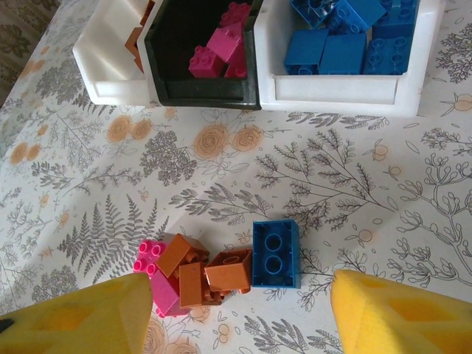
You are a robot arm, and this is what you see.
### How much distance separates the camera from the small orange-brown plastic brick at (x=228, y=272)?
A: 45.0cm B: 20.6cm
B

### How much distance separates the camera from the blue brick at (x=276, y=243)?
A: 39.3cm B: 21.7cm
B

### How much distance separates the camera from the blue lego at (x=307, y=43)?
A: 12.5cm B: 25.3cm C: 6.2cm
B

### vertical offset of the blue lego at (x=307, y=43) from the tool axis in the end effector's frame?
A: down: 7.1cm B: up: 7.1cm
B

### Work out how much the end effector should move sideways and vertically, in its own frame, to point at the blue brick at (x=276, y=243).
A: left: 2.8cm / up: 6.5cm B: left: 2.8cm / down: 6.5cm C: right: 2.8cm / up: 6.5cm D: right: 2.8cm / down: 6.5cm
D

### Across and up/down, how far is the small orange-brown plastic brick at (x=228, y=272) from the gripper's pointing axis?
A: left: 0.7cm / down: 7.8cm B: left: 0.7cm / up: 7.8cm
A

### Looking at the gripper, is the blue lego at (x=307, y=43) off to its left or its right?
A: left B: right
B

